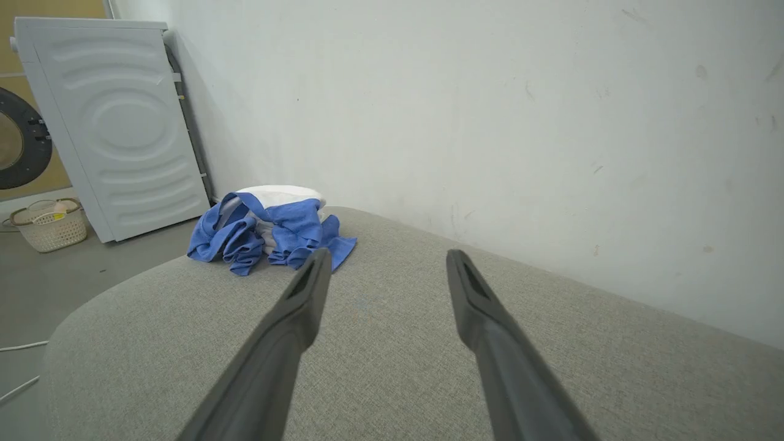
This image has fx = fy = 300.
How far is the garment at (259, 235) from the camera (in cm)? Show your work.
Real span ≈ 24.3 cm
Opposite edges: (194, 229), (355, 244)
Apparent span = √((355 − 194)² + (244 − 229)²) = 162 px
Distance from the camera = focal length × real span / apparent span = 300 × 24.3 / 162 = 45.0 cm
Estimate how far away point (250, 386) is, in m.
0.06
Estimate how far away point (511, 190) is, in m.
0.53
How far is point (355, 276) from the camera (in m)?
0.39
